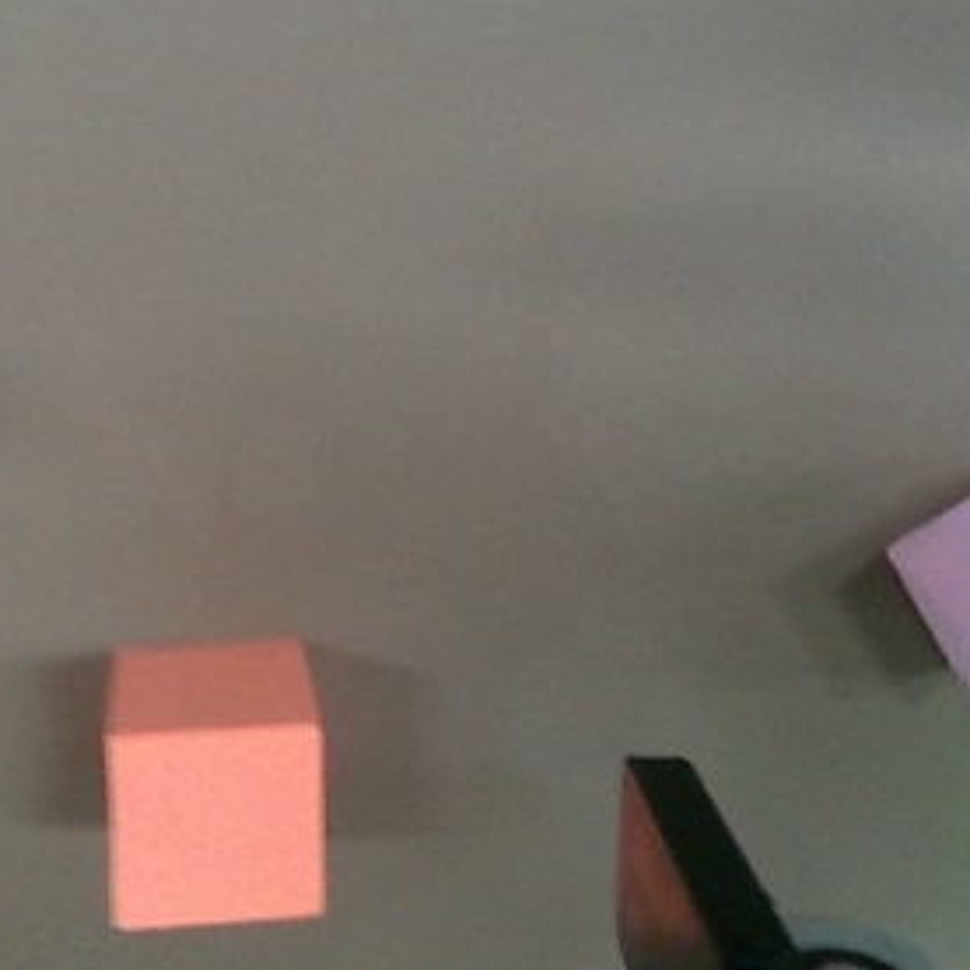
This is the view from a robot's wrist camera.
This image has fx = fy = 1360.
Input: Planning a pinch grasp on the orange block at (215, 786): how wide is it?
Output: Approximately 6.1 centimeters.
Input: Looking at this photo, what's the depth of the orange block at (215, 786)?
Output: Approximately 38.4 centimeters.
